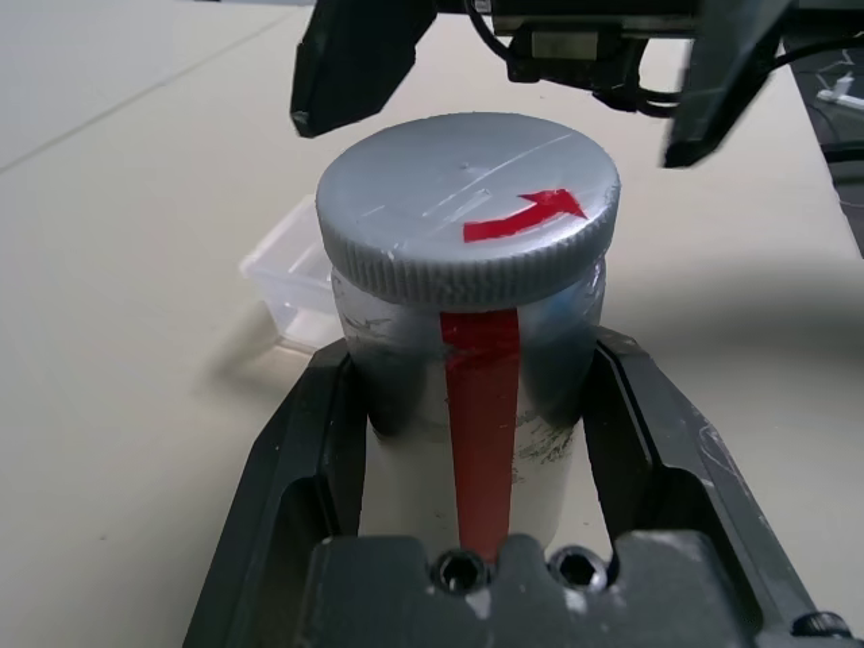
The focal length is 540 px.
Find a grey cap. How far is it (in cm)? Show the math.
Location: (473, 209)
Edge pixels: (317, 211), (616, 211)
Apparent size = 616 - 317 = 299 px
Actual size ~ 4.6 cm
Distance = focal length * actual size / apparent size = 540 * 4.6 / 299 = 8.3 cm
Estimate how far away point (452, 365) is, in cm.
8.5
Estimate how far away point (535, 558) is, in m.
0.06
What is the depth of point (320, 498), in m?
0.08
